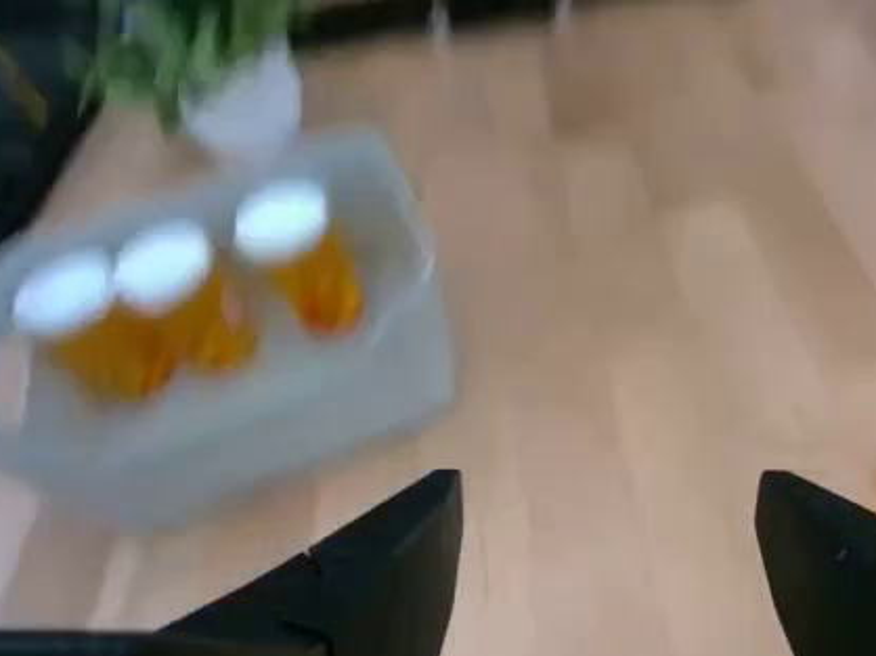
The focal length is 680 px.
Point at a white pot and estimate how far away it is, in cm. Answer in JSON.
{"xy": [239, 122], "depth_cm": 45.6}
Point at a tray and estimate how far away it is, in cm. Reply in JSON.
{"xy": [147, 464], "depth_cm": 26.6}
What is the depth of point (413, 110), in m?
0.504
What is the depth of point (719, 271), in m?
0.356
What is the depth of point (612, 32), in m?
0.542
